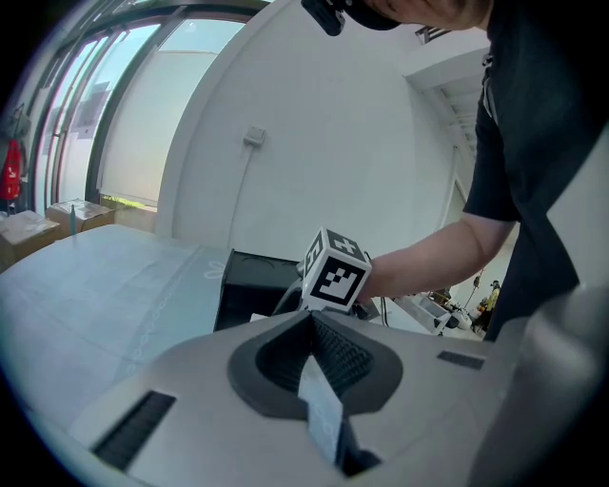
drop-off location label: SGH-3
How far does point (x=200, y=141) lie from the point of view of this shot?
~49.0 centimeters
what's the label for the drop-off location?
SGH-3
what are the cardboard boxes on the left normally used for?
They're normally used for packing, shipping or storing things.
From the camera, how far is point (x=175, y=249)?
~39.5 centimeters
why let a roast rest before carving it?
Resting helps the meat hold on to its juices when it's cut.
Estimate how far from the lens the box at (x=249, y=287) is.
~25.9 centimeters
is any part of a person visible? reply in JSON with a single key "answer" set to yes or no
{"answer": "yes"}
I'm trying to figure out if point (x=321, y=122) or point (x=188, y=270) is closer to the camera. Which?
point (x=188, y=270)
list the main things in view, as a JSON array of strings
["person in a dark short-sleeved top", "cube with black and white markers", "cardboard boxes", "table with a pale cover", "black box-like object", "windows", "white wall", "gripper"]
